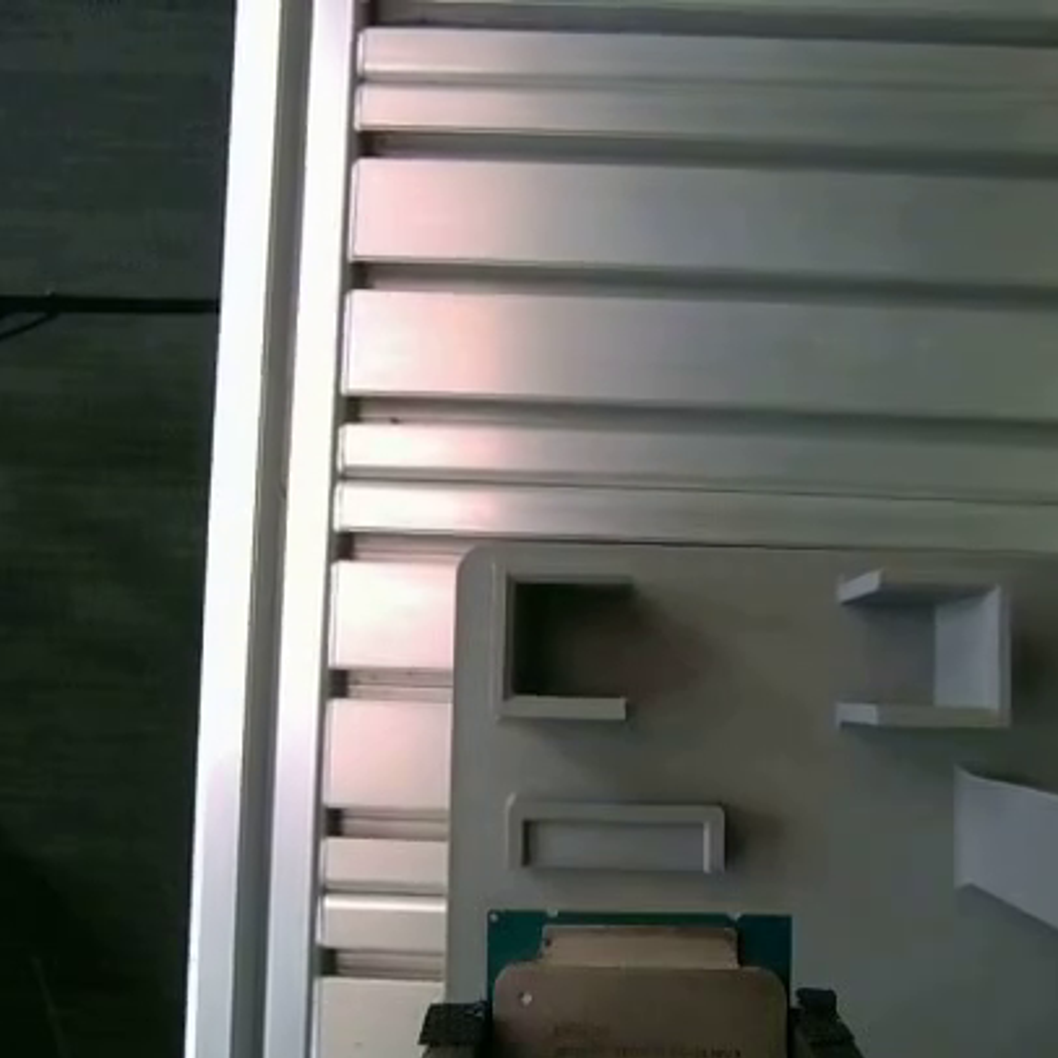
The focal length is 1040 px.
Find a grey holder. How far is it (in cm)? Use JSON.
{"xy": [947, 624], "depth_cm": 28.1}
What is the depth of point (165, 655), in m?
1.162
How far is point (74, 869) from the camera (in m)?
1.150
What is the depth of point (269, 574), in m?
0.304
